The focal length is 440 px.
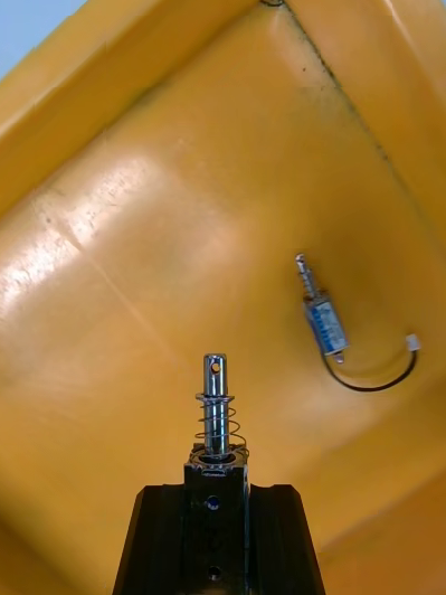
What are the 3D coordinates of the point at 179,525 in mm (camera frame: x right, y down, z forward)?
(-9, 46, 89)

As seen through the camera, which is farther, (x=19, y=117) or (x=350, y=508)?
(x=350, y=508)

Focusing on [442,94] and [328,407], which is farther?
[328,407]

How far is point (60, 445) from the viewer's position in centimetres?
25.8

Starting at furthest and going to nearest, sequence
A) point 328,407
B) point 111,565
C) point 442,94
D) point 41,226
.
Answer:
1. point 111,565
2. point 328,407
3. point 41,226
4. point 442,94

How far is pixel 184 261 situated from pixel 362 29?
13.0 cm

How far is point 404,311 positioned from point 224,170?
0.403ft

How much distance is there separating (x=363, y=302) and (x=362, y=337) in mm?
20

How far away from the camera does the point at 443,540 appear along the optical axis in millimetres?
231

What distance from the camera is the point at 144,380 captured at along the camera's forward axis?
0.248 metres

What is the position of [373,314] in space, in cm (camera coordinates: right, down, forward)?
(8.2, 0.9, 24.0)

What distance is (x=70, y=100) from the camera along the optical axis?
0.166 metres

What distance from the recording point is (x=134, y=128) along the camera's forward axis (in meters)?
0.217

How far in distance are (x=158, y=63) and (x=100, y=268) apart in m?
0.105

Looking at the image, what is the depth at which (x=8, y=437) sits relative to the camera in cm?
25.6

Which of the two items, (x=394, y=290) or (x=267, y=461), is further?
(x=267, y=461)

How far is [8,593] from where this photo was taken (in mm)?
250

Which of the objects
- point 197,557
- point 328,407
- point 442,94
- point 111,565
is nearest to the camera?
point 197,557

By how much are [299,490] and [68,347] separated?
0.160m

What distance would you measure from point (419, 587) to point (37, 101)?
0.916 feet

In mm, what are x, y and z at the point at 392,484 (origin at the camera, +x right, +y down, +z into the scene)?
(102, 113, 264)

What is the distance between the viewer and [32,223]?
228 millimetres

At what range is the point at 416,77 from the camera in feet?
0.511
